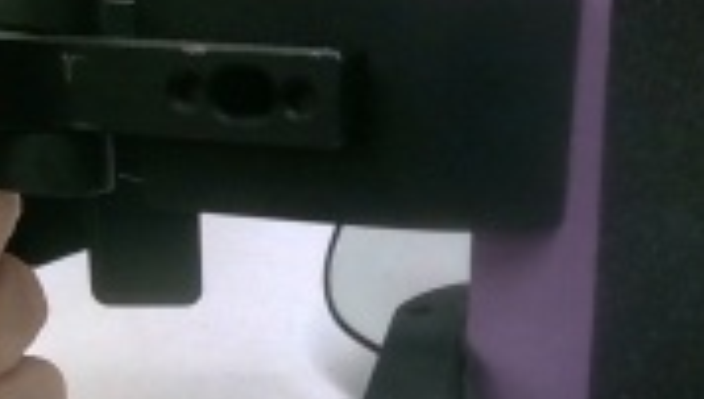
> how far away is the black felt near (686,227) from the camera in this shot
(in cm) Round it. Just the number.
7
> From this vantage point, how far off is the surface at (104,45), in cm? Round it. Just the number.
8
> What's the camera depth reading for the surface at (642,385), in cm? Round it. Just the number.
7
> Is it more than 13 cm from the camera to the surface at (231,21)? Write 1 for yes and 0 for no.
0
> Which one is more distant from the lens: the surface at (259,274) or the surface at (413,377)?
surface at (259,274)
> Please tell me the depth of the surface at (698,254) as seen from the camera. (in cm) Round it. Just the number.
7
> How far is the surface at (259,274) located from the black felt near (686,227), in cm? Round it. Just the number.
38
